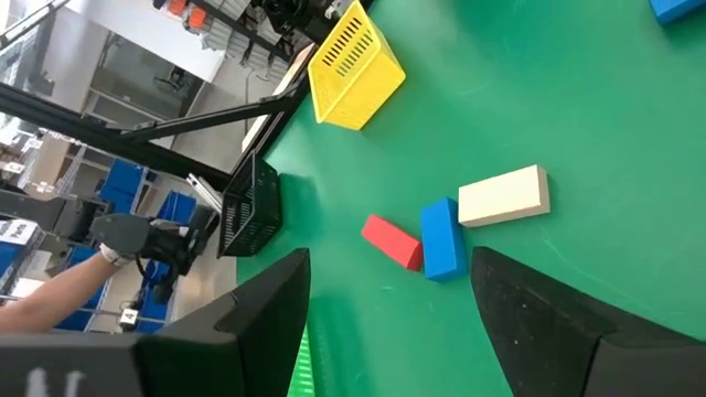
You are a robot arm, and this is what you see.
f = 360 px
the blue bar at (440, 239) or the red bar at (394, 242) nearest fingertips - the blue bar
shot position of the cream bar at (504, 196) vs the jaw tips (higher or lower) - higher
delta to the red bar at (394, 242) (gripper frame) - right: 2.4 centimeters; down: 8.9 centimeters; forward: 18.6 centimeters
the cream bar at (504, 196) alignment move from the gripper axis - right: 9.1 centimeters; down: 2.6 centimeters
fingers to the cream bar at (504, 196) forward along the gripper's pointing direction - 13.1 centimeters
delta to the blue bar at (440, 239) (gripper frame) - right: 5.5 centimeters; down: 6.8 centimeters; forward: 14.9 centimeters
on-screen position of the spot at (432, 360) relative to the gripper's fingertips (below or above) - below
